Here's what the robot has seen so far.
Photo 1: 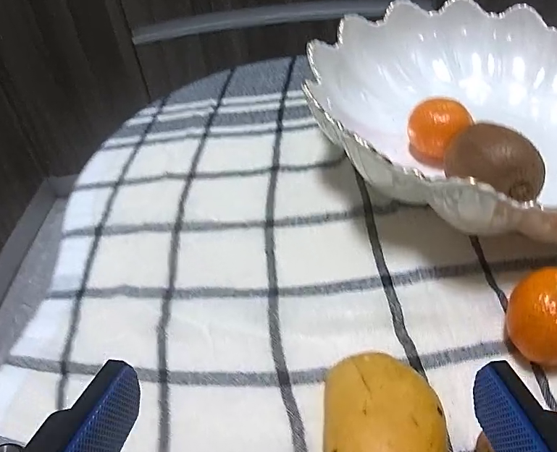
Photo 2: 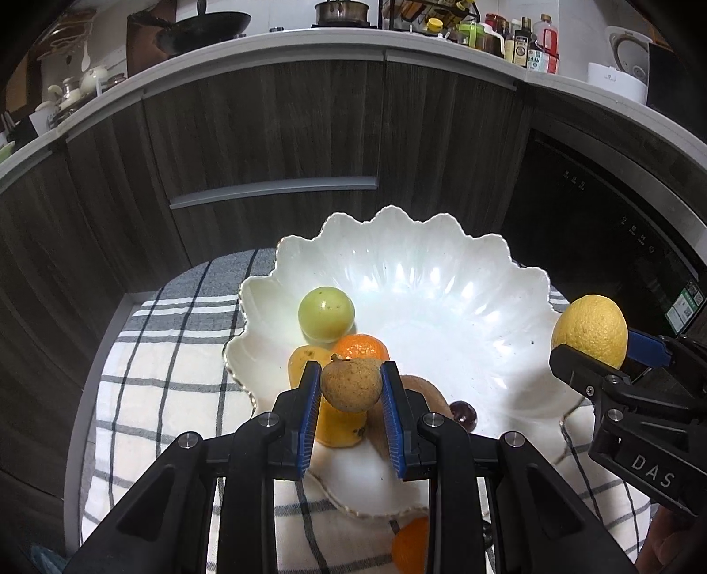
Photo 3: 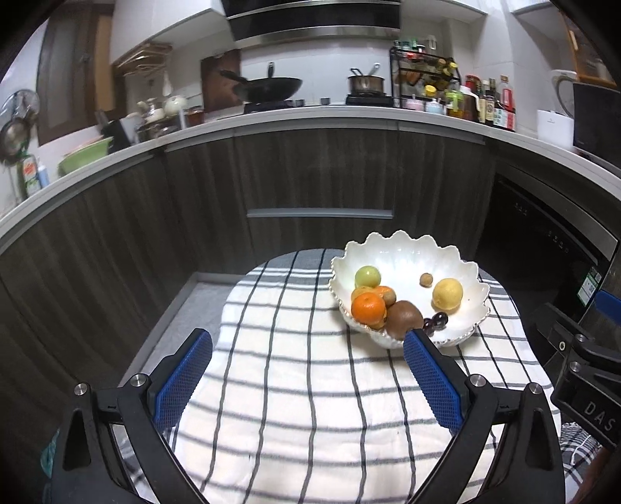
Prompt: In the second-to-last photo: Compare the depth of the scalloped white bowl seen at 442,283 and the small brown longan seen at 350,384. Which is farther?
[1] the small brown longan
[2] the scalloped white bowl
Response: 2

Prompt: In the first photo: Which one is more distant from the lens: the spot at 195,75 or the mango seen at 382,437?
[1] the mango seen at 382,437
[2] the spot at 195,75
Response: 2

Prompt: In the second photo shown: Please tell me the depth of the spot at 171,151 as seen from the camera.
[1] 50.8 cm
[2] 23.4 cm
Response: 1

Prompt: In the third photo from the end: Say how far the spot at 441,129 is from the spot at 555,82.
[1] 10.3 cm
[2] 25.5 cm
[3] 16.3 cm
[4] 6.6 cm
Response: 3

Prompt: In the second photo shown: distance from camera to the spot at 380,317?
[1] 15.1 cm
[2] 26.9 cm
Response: 2

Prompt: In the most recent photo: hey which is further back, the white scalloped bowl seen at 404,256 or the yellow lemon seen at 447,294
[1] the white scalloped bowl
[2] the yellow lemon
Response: 1

